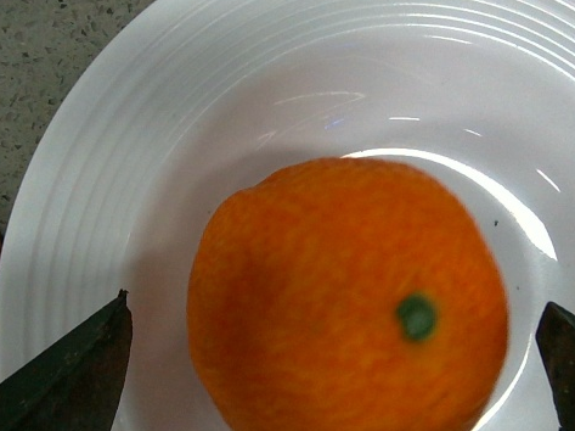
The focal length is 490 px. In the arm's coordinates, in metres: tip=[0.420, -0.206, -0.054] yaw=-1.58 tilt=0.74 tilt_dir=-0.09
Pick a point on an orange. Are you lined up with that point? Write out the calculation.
Orange: pixel (345, 318)
Going straight down, the gripper lands at: (334, 318)
Error right in the picture ≈ -0.002 m
Error up in the picture ≈ -0.001 m
Picture right, in the arm's axes = (cos(yaw), sin(yaw)) = (cos(-1.58), sin(-1.58)) = (-0.009, -1.000)
Picture up, in the arm's axes = (-sin(yaw), cos(yaw)) = (1.000, -0.009)
Move = error right * picture right + error up * picture up = -0.002 * (-0.009, -1.000) + (-0.001) * (1.000, -0.009) = (-0.001, 0.002) m
Goal = tip + move = (0.420, -0.206) + (-0.001, 0.002) = (0.419, -0.204) m
Length of the move = sqrt((-0.001)^2 + 0.002^2) = 0.002 m
Lined up (within 0.02 m)? 0.002 < 0.02, so yes
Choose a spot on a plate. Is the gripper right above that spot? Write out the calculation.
Plate: pixel (260, 89)
Going straight down, the gripper lands at: (334, 318)
Error right in the picture ≈ -0.017 m
Error up in the picture ≈ 0.062 m
Picture right, in the arm's axes = (cos(yaw), sin(yaw)) = (cos(-1.58), sin(-1.58)) = (-0.009, -1.000)
Picture up, in the arm's axes = (-sin(yaw), cos(yaw)) = (1.000, -0.009)
Move = error right * picture right + error up * picture up = -0.017 * (-0.009, -1.000) + 0.062 * (1.000, -0.009) = (0.062, 0.016) m
Goal = tip + move = (0.420, -0.206) + (0.062, 0.016) = (0.482, -0.190) m
Length of the move = sqrt(0.062^2 + 0.016^2) = 0.064 m
Lined up (within 0.02 m)? 0.064 >= 0.02, so no
